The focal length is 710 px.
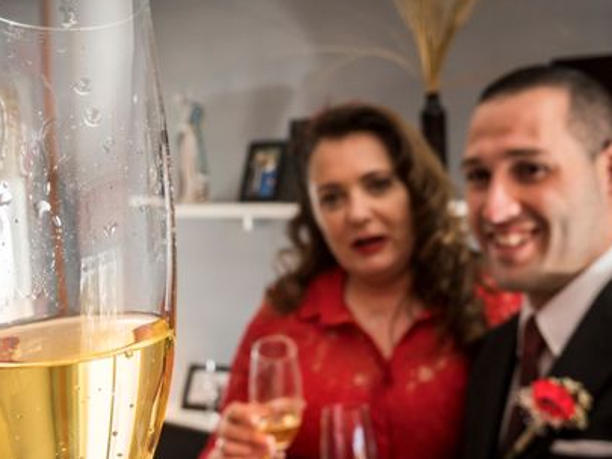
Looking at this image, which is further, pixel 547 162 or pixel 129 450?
pixel 547 162

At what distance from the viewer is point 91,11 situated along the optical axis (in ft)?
0.92

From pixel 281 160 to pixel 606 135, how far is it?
2.21m

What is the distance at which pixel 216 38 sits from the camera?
3.70 meters

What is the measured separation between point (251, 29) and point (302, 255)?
6.45 feet

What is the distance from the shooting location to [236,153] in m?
3.66

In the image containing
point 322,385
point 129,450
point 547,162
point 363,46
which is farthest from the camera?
point 363,46

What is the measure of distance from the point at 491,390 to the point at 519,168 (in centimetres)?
41

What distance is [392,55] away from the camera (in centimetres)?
304

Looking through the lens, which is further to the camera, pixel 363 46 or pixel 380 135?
pixel 363 46

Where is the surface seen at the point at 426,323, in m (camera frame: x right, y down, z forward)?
(0.28, 0.22, 1.64)

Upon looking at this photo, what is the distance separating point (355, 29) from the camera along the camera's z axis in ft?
10.4

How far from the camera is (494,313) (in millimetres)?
1748

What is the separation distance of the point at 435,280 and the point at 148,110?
143cm

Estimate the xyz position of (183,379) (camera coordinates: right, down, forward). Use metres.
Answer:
(-0.65, 0.80, 3.75)

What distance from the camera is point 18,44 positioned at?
0.90 ft

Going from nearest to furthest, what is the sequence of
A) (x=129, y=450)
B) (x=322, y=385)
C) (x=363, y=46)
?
(x=129, y=450)
(x=322, y=385)
(x=363, y=46)

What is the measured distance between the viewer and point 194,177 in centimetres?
357

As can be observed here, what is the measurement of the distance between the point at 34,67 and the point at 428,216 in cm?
148

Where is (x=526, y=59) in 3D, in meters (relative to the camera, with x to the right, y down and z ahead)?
(0.82, -0.63, 2.65)

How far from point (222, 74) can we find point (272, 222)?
2.66 feet

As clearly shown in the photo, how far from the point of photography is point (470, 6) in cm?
262

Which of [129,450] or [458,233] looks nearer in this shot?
[129,450]
